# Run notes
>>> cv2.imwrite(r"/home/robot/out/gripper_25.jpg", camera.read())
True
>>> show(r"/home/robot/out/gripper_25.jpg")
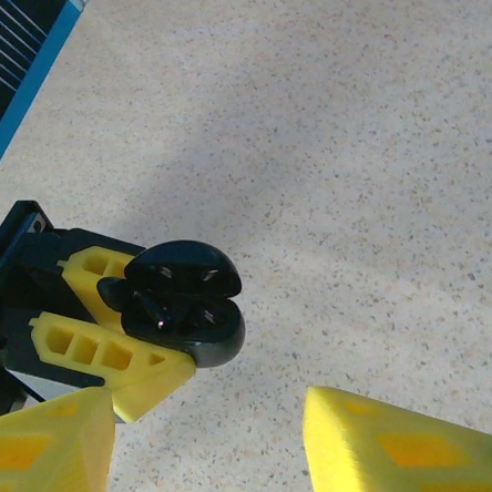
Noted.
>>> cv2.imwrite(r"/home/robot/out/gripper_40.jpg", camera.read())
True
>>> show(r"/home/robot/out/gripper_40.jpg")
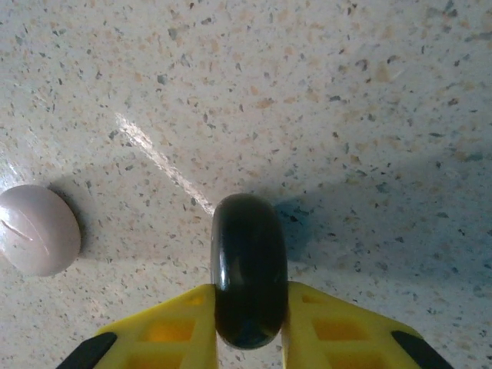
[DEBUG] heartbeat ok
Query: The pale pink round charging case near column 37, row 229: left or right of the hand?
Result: Left
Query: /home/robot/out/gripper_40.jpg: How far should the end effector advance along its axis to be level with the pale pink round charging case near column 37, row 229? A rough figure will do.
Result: 5 centimetres
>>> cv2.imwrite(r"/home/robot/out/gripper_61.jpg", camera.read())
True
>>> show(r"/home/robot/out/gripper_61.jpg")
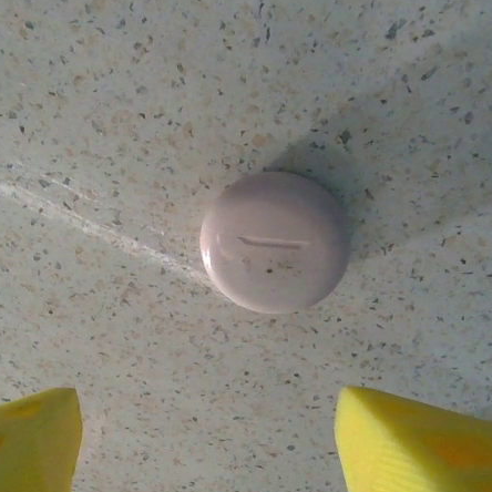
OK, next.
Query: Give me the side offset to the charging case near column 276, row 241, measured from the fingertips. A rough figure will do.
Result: Right: 2 centimetres
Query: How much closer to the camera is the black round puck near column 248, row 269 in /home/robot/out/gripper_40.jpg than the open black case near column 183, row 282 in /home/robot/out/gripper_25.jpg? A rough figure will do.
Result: 9 centimetres
